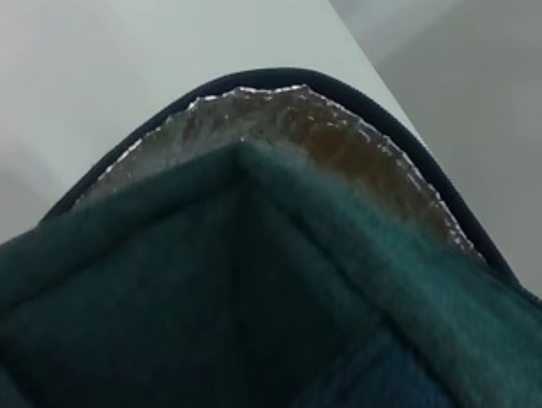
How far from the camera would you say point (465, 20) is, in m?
1.572 m
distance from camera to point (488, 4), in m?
1.557 m
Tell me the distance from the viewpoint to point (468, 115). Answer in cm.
161.1 cm
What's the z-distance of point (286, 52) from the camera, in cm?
77.6 cm
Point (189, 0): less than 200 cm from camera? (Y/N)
Y
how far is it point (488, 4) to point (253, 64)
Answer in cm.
92.5 cm
